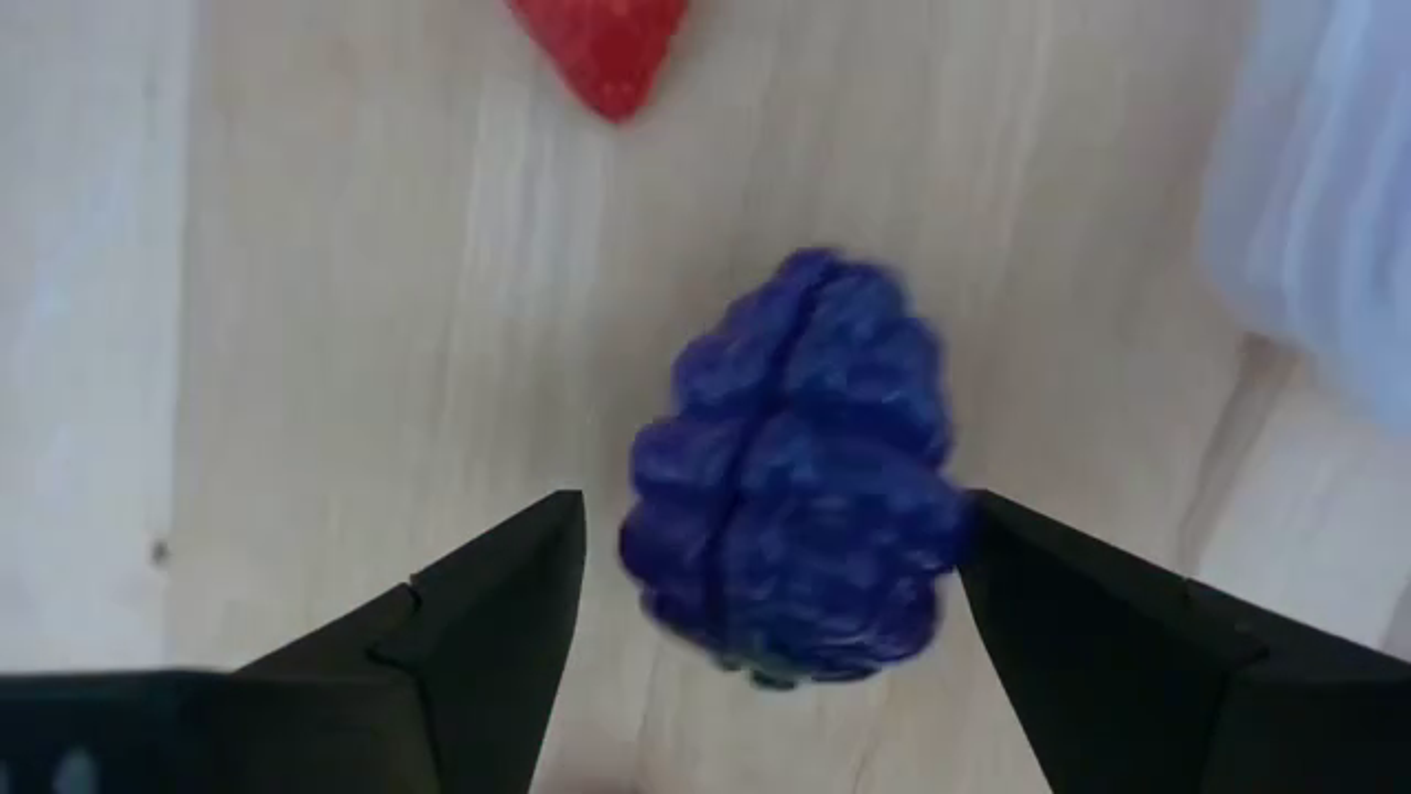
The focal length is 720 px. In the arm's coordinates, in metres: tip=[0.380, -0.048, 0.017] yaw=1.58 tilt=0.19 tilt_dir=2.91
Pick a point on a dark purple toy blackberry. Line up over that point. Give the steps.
Dark purple toy blackberry: pixel (796, 521)
Spot straight below the gripper: (777, 528)
Offset right in the image ≈ 0.000 m
Offset up in the image ≈ 0.008 m
Image right, in the arm's axes = (cos(yaw), sin(yaw)) = (cos(1.58), sin(1.58)) = (-0.009, 1.000)
Image up, in the arm's axes = (-sin(yaw), cos(yaw)) = (-1.000, -0.009)
Move = offset right × image right + offset up × image up = 0.000 × (-0.009, 1.000) + 0.008 × (-1.000, -0.009) = (-0.008, 0.000) m
Goal = tip + move = (0.380, -0.048) + (-0.008, 0.000) = (0.372, -0.048) m
Distance to move = √((-0.008)² + 0.000²) = 0.008 m
Lined up before moving (within 0.02 m)? 0.008 < 0.02, so yes
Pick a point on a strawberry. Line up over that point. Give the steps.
Strawberry: pixel (605, 36)
Spot straight below the gripper: (777, 528)
Offset right in the image ≈ -0.024 m
Offset up in the image ≈ 0.070 m
Image right, in the arm's axes = (cos(yaw), sin(yaw)) = (cos(1.58), sin(1.58)) = (-0.009, 1.000)
Image up, in the arm's axes = (-sin(yaw), cos(yaw)) = (-1.000, -0.009)
Move = offset right × image right + offset up × image up = -0.024 × (-0.009, 1.000) + 0.070 × (-1.000, -0.009) = (-0.070, -0.025) m
Goal = tip + move = (0.380, -0.048) + (-0.070, -0.025) = (0.310, -0.073) m
Distance to move = √((-0.070)² + (-0.025)²) = 0.074 m
Lined up before moving (within 0.02 m)? 0.074 ≥ 0.02, so no
